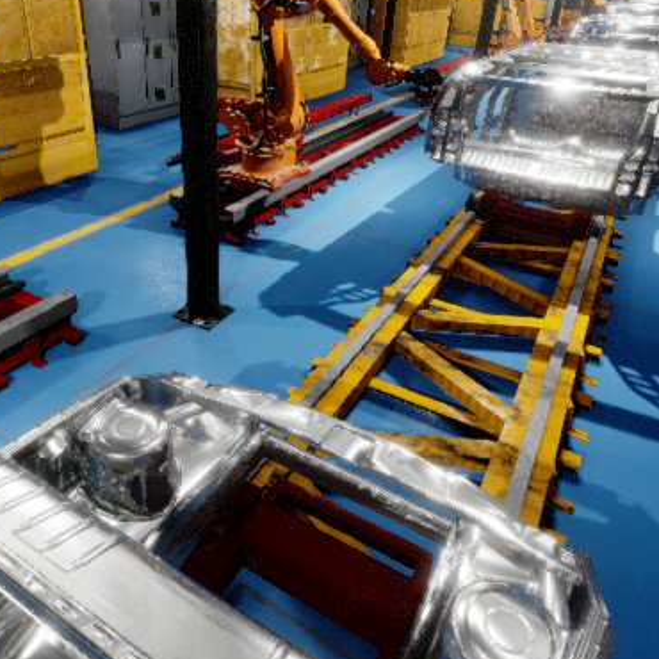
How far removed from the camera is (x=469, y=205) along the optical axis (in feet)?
20.5

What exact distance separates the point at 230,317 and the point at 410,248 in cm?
230

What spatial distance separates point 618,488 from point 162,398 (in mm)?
2633

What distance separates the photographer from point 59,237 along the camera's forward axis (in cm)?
554

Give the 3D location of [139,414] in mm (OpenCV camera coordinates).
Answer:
(-693, 302, 2025)

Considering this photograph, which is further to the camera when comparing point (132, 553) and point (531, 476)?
point (531, 476)

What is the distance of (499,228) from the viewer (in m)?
6.34

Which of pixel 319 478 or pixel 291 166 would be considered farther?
pixel 291 166

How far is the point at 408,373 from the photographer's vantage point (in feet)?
13.8

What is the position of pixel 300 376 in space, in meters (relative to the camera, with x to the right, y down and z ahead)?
(-0.23, 0.32, 4.04)

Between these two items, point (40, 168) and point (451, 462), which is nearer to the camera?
point (451, 462)

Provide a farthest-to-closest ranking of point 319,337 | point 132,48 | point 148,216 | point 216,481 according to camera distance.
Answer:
point 132,48 → point 148,216 → point 319,337 → point 216,481

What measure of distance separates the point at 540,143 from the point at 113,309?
251 inches

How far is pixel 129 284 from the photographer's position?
4.89 meters

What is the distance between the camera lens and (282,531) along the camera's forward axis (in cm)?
249

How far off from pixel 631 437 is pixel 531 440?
36.6 inches

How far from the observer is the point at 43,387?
3.66m

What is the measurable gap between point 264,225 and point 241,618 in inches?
208

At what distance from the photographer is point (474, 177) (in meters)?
6.36

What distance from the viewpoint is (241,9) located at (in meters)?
9.64

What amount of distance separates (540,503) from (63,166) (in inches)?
261

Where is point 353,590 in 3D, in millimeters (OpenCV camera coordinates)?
(77, 997, 2314)

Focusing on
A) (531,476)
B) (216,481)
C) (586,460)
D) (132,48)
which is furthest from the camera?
(132,48)
